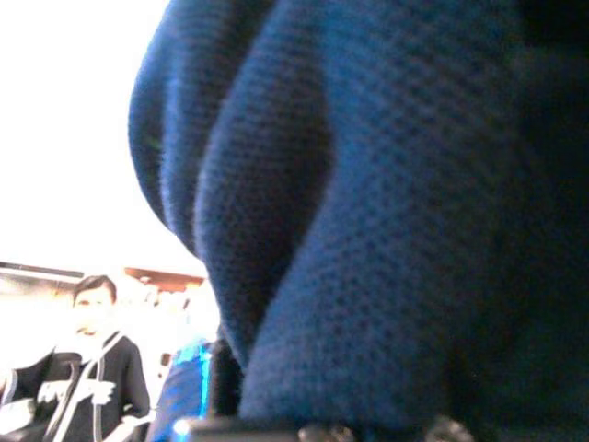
the point at column 443, row 215 distance to camera: 2.1 inches.
3D dist the point at column 428, row 139 to the point at column 219, row 374: 2.0 inches.
depth to the point at column 255, row 128: 2.2 inches.
depth reading for the point at column 428, row 139: 2.0 inches.
the point at column 213, row 370 depth value: 2.5 inches.
camera-to-point at column 465, row 190 distance: 2.0 inches.
the point at column 419, row 137 camera distance: 2.0 inches.
lens-to-point at column 219, row 374 distance: 2.5 inches.
